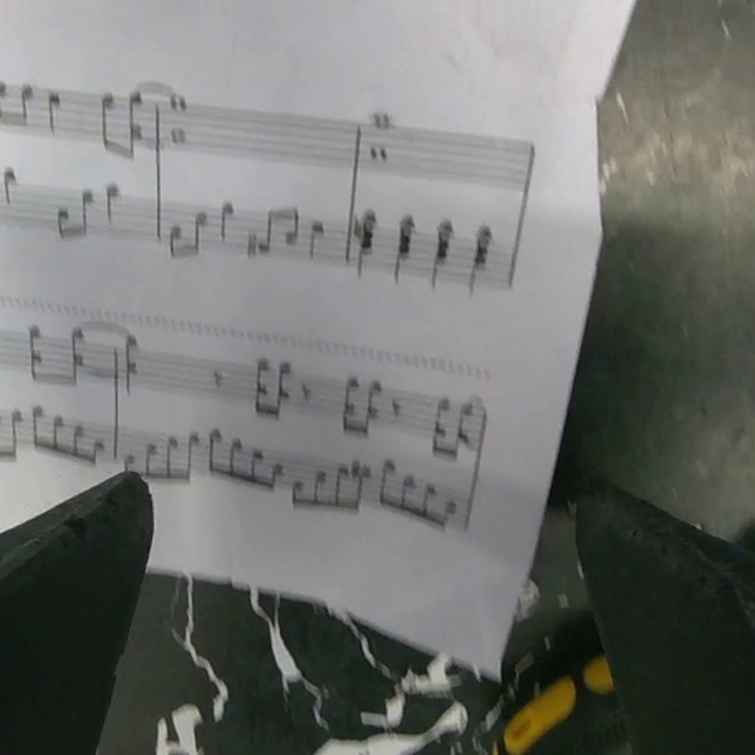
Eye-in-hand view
[request] How far forward of the tool tip is the white music sheet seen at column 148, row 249, along the tool axis in centimeters?
[reply] Around 3.9 cm to go.
[request] Left or right: where is the white music sheet relative to the jaws?
[reply] The white music sheet? left.
